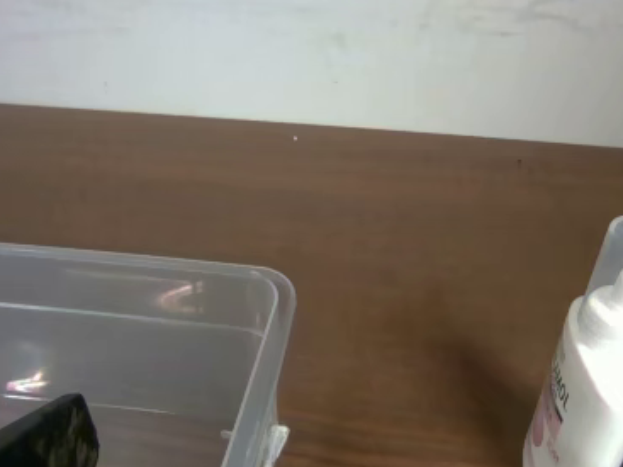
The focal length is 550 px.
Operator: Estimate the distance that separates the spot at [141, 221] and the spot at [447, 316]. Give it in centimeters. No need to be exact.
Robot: About 26 centimeters apart.
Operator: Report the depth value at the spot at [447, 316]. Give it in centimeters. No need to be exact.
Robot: The depth is 36 centimeters.
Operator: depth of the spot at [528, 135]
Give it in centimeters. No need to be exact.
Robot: 60 centimeters.
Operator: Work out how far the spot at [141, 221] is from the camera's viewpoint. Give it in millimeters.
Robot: 467 millimeters from the camera.
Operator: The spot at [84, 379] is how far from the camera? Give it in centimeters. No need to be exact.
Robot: 29 centimeters from the camera.
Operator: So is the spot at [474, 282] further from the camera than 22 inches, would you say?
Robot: no
